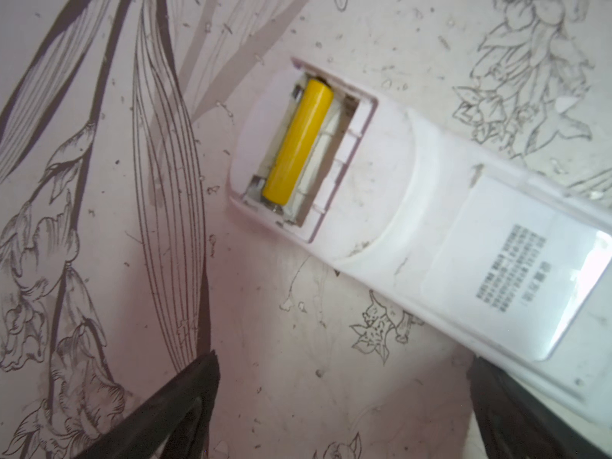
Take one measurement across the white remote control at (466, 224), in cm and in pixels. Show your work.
Real size: about 5.3 cm
Edge pixels: (414, 315), (504, 160)
Apparent size = sqrt((504 - 414)^2 + (315 - 160)^2) = 179 px
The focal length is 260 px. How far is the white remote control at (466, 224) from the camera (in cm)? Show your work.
Distance from the camera = focal length * real size / apparent size = 260 * 5.3 / 179 = 7.7 cm
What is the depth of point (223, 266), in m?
0.115
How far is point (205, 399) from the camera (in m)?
0.088
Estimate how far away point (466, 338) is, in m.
0.081
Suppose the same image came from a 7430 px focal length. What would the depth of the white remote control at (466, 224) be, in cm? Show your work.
Distance from the camera = focal length * real size / apparent size = 7430 * 5.3 / 179 = 220.0 cm
